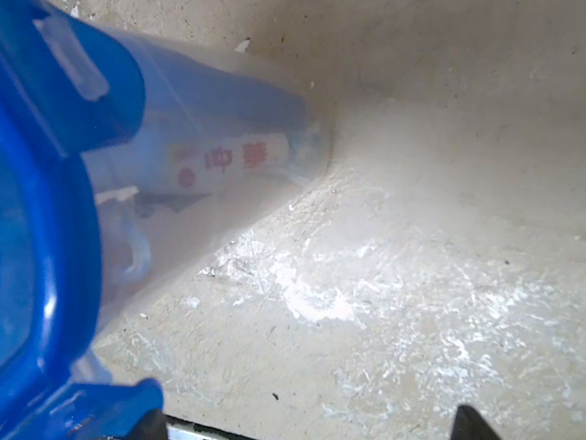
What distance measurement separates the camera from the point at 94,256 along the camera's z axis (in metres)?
0.075

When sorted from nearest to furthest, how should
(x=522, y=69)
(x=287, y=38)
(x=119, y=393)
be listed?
(x=119, y=393)
(x=522, y=69)
(x=287, y=38)

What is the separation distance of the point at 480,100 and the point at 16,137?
160mm

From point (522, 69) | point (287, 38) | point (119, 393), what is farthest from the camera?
point (287, 38)

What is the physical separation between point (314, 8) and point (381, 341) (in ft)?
0.477

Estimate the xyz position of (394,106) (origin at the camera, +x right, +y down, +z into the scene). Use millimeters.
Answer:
(44, -46, 187)

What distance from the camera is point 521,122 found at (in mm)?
169

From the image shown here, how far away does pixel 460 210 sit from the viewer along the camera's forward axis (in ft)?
0.612

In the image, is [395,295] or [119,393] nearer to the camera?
[119,393]

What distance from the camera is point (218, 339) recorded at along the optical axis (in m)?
0.256

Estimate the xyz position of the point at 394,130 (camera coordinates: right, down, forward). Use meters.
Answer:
(0.044, -0.037, 0.189)

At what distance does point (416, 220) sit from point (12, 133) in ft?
0.526

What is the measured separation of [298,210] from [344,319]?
54 mm

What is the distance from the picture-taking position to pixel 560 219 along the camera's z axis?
6.78 inches

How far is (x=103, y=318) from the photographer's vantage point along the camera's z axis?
3.14 inches

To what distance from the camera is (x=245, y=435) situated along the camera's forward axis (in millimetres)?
264

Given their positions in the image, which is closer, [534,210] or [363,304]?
[534,210]

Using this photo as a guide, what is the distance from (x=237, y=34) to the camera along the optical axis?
0.682ft

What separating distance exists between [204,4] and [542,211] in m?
0.174

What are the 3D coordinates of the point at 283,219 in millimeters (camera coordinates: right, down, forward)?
(-4, -1, 221)

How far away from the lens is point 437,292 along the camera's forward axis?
19.9cm

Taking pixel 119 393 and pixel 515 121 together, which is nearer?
pixel 119 393

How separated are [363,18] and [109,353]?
241 millimetres
